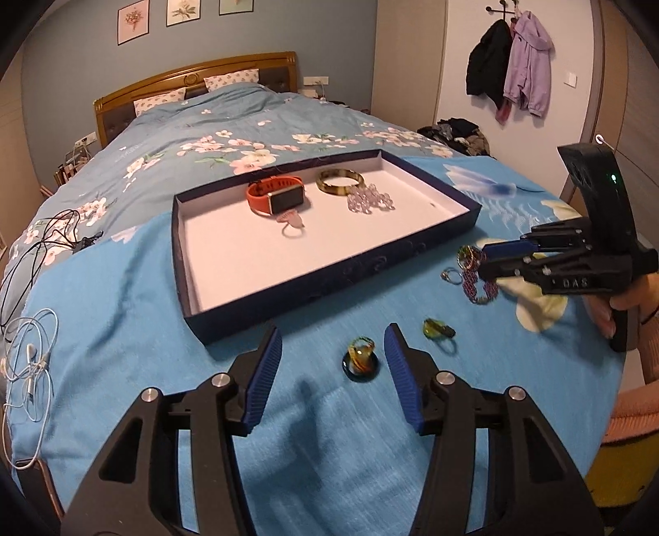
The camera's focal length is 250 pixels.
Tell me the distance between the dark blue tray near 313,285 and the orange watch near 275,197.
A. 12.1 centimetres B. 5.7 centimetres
A.
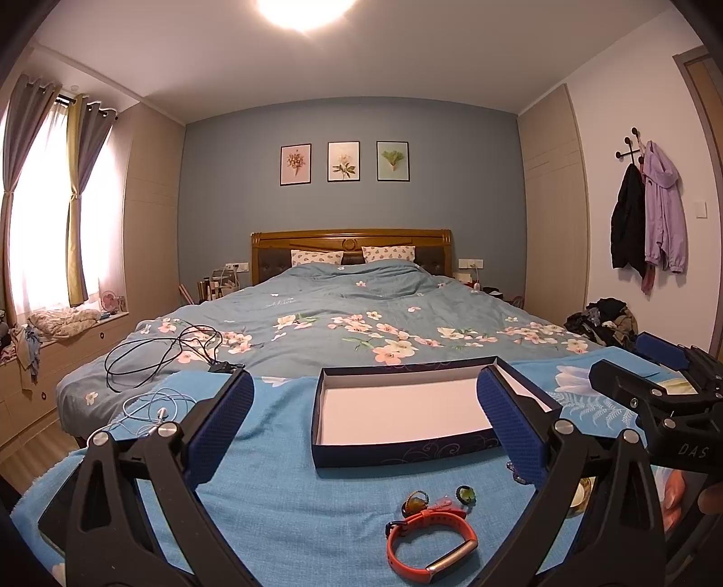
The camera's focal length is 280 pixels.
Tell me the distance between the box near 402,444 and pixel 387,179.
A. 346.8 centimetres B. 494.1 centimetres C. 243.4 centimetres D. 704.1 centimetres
C.
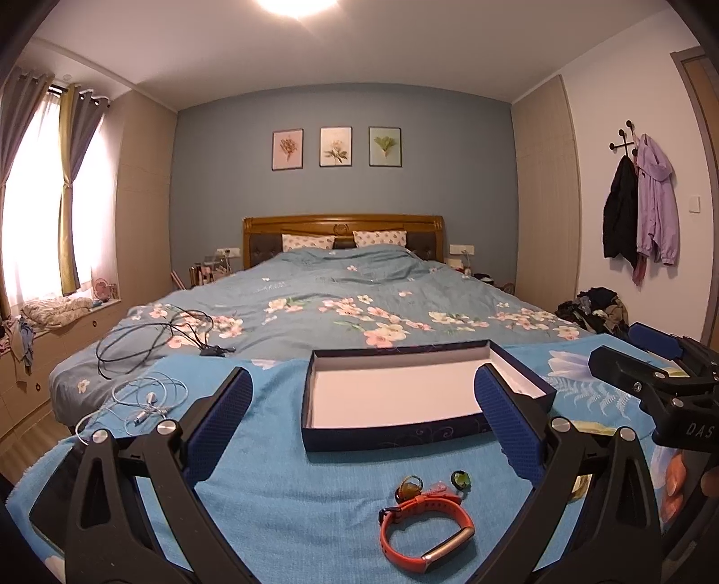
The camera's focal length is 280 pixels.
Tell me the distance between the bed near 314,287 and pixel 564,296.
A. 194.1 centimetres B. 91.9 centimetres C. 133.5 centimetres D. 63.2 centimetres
A.
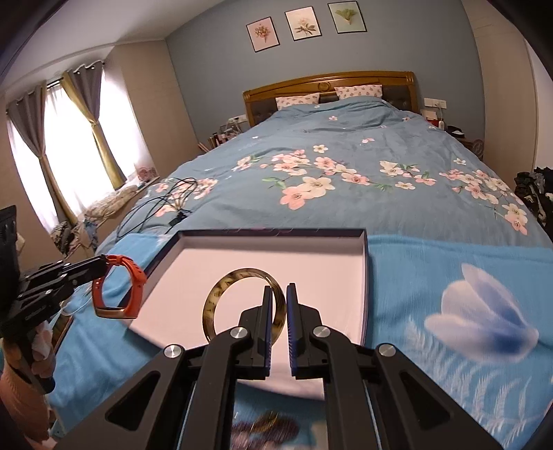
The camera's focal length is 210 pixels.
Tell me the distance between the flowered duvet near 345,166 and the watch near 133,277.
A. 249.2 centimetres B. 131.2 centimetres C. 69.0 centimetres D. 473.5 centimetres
C.
